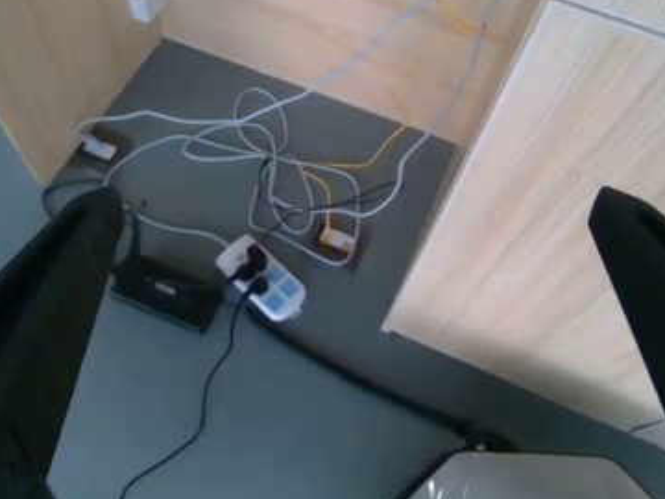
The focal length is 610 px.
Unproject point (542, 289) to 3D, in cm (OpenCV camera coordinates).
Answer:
(26.1, 4.8, 77.1)

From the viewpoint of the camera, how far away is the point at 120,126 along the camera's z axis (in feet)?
3.97

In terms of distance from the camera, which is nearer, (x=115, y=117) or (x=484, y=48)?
(x=484, y=48)

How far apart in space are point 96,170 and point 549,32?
36.97 inches

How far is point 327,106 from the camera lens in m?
1.27

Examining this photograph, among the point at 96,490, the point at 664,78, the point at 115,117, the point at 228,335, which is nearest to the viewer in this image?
the point at 664,78

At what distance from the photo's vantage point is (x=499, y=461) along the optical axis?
853 mm

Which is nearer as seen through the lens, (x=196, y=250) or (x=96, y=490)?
(x=96, y=490)

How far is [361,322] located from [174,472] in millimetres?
392

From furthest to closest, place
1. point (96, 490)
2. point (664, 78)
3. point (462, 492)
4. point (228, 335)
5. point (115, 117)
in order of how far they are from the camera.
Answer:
point (115, 117), point (228, 335), point (96, 490), point (462, 492), point (664, 78)

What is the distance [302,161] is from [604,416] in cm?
69.9

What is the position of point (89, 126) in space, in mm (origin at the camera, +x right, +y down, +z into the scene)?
(-474, -243, 1191)

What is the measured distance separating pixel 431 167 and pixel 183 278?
0.53 meters

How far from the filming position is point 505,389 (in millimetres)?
1077

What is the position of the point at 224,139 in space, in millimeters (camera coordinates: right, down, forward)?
(-212, -221, 1216)

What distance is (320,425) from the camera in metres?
1.03

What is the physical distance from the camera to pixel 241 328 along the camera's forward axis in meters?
1.08

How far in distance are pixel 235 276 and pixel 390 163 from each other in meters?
0.39

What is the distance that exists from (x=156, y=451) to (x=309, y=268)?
0.40m

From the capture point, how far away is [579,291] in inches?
29.30

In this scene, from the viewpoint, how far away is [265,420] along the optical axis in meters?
1.02

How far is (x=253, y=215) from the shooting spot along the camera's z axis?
3.799ft

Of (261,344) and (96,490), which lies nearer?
(96,490)
